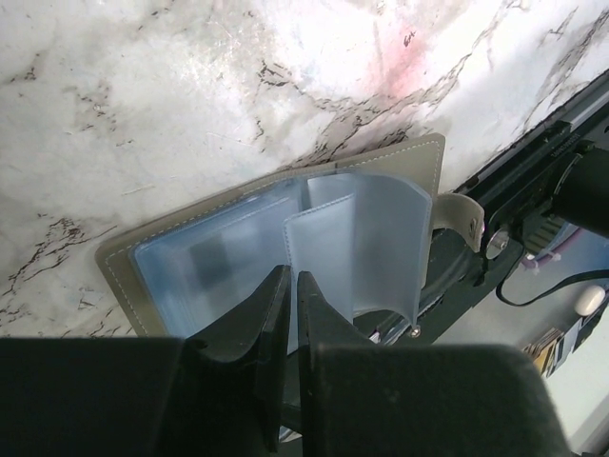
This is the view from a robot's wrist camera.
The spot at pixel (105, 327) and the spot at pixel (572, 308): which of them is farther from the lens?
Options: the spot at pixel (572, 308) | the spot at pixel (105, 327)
the spot at pixel (572, 308)
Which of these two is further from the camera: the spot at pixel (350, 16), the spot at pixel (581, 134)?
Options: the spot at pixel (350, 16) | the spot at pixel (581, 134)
the spot at pixel (581, 134)
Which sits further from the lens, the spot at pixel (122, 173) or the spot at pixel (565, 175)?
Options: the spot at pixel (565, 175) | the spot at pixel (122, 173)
the spot at pixel (565, 175)
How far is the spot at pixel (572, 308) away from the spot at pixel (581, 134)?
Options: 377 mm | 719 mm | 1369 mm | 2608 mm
377 mm
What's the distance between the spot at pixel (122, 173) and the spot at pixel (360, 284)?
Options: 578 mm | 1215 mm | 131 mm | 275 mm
131 mm
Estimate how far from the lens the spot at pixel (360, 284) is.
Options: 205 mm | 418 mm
205 mm
